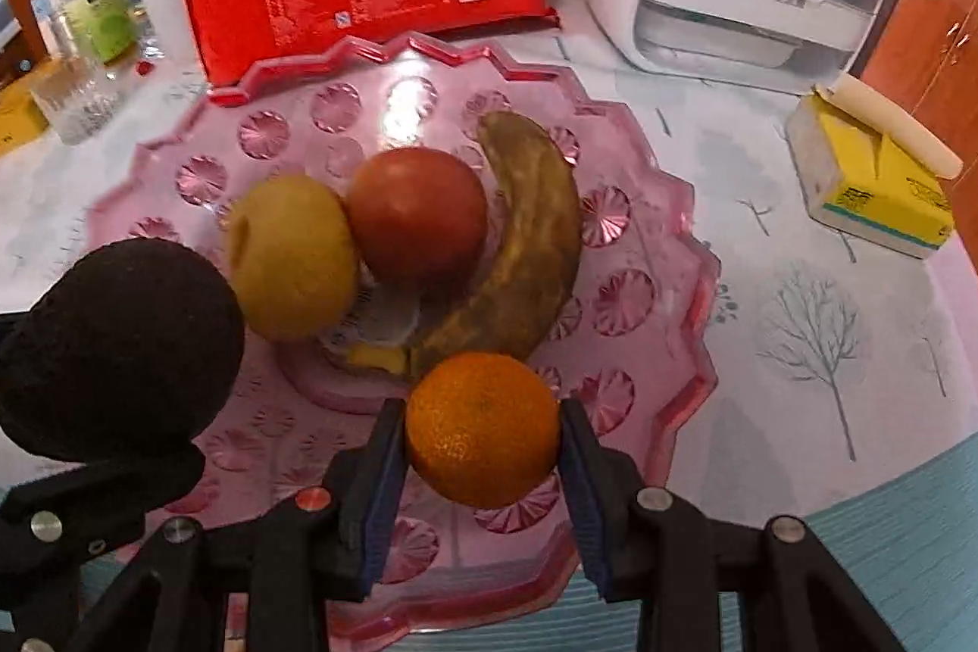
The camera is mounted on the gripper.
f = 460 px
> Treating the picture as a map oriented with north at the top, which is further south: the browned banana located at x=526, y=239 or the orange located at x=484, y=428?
the orange
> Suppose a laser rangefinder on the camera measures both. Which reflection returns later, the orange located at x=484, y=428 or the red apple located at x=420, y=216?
the red apple
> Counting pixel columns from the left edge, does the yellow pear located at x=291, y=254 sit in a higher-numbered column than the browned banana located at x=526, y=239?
no
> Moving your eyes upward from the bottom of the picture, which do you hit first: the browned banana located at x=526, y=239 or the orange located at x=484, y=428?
the orange
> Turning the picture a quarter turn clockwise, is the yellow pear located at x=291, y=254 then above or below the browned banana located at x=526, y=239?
above
